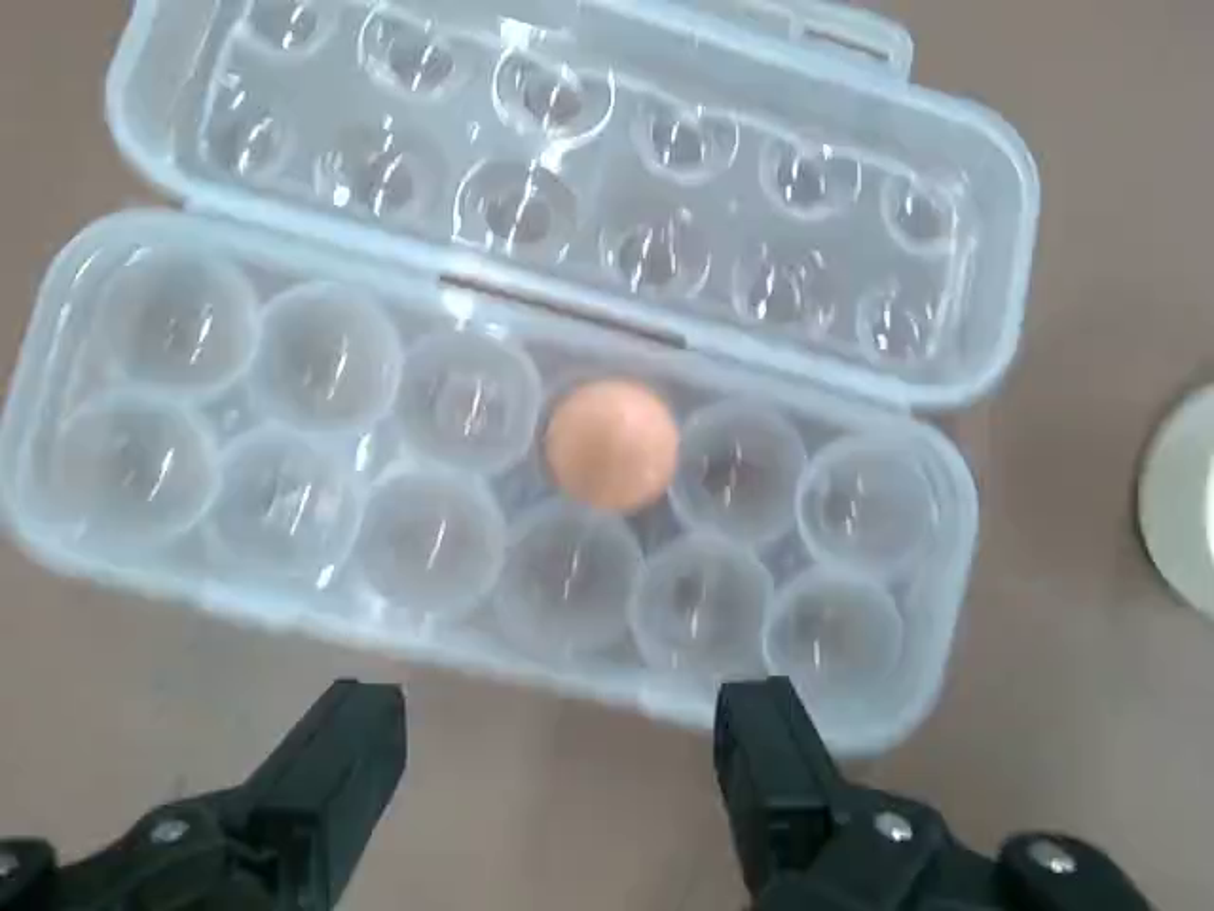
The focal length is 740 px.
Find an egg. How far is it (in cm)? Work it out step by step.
Position in the image: (613, 431)
Endpoints: (545, 446), (678, 446)
Apparent span = 678 - 545 = 133 px
Real span ≈ 4.2 cm
Distance from the camera = focal length × real span / apparent span = 740 × 4.2 / 133 = 23.4 cm
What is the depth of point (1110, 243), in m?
0.28
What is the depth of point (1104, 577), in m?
0.29
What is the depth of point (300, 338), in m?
0.24
